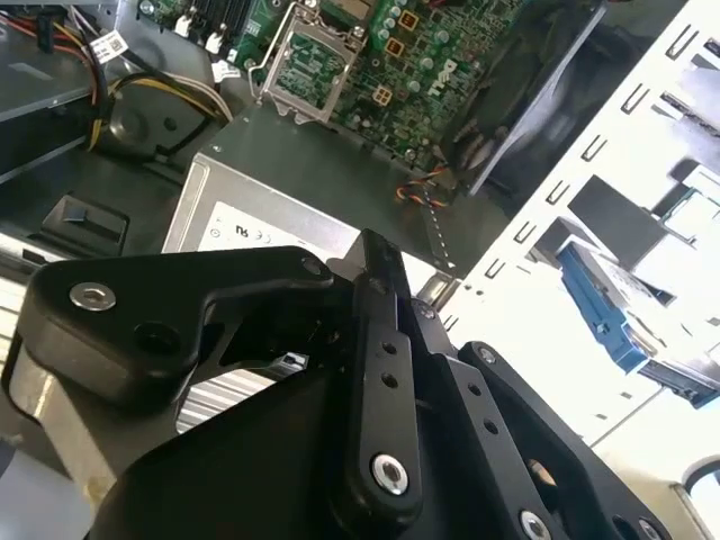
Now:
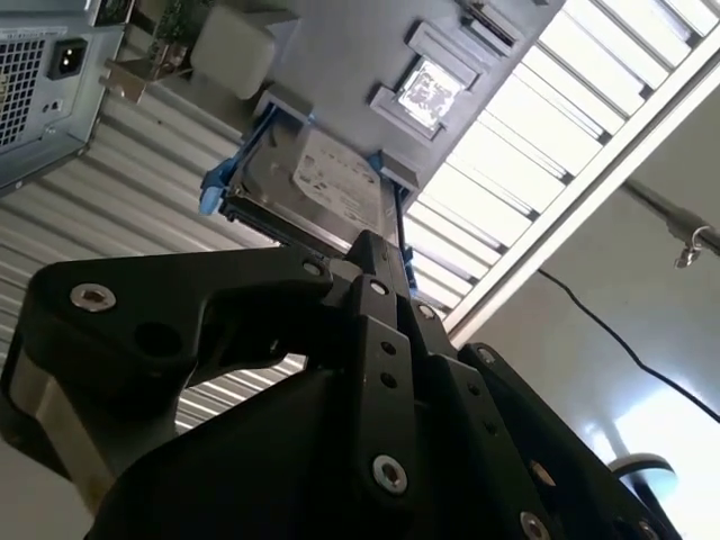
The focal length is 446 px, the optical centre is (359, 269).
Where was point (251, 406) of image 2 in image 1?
on the gripper
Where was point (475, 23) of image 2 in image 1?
out of view
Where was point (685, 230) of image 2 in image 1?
out of view
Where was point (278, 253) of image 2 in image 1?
on the gripper
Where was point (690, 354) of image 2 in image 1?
out of view
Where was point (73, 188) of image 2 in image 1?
hidden
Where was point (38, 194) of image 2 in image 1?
hidden
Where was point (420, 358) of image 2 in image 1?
on the gripper
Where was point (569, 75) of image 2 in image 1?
out of view
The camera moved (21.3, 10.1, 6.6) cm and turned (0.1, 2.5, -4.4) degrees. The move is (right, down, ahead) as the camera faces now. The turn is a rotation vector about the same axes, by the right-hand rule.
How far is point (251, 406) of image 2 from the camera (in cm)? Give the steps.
In image 1: it moves with the camera, so can't triangulate
Depth by eye ≈ 7.3 cm
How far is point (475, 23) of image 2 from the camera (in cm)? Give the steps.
In image 1: out of view, so can't triangulate
Depth by eye ≈ 27.8 cm
